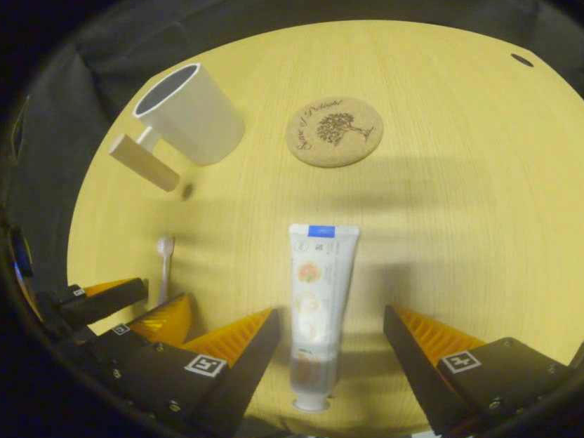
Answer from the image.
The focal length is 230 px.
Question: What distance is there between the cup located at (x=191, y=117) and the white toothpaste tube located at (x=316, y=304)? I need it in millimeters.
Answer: 188

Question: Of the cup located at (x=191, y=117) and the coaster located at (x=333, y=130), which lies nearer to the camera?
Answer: cup

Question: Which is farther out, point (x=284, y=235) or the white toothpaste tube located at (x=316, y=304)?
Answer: point (x=284, y=235)

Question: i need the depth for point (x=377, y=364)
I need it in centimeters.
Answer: 12.8

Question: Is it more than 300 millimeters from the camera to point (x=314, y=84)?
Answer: No.

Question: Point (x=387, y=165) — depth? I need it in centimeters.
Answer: 17.2

